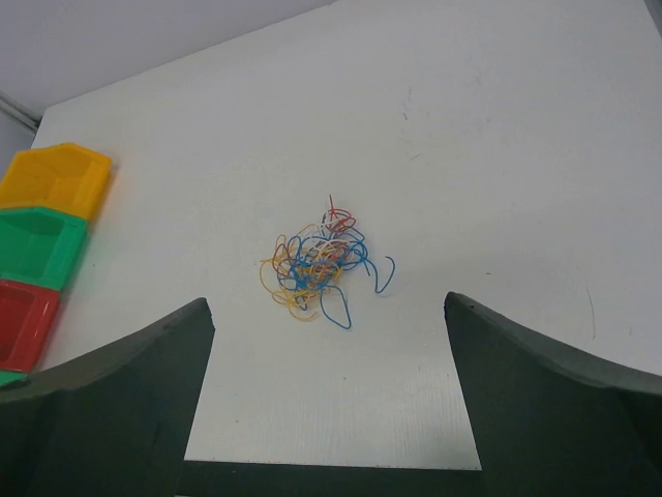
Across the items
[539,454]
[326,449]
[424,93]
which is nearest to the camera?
[539,454]

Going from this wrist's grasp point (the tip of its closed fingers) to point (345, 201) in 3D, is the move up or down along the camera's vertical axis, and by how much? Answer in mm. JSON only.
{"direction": "up", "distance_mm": 88}

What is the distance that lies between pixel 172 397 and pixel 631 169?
19.77 inches

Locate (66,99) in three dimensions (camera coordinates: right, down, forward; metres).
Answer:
(-0.593, -0.347, 0.883)

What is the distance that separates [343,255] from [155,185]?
371 mm

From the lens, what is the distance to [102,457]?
0.077 m

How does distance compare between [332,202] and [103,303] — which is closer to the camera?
[332,202]

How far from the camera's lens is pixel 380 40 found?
63.8cm

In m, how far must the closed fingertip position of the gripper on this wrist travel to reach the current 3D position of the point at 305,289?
0.343

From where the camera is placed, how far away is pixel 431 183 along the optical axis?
0.499m

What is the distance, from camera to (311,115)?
0.616 metres

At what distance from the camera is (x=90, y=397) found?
7.3 centimetres

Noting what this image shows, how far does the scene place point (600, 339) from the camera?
14.71 inches

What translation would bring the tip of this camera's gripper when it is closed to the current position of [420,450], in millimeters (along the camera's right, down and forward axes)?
(84, 169, 235)

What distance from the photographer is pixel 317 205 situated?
0.538 meters

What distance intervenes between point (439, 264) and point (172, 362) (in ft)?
1.243

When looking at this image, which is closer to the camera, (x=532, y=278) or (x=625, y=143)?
(x=532, y=278)

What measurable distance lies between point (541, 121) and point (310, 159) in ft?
0.988

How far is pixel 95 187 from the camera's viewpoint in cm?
67.7

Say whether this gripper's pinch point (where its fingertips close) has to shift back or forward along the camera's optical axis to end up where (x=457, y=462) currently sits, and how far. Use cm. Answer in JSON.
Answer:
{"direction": "forward", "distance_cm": 22.1}

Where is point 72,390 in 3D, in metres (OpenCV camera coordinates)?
(-0.045, 0.023, 0.069)

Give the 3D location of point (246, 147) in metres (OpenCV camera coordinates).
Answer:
(-0.136, -0.170, 0.631)

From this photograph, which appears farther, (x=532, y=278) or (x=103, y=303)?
(x=103, y=303)

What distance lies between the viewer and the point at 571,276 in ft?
1.323

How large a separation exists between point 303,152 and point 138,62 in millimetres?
466

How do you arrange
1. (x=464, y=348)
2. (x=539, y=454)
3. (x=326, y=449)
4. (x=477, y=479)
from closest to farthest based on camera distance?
(x=539, y=454) < (x=464, y=348) < (x=477, y=479) < (x=326, y=449)
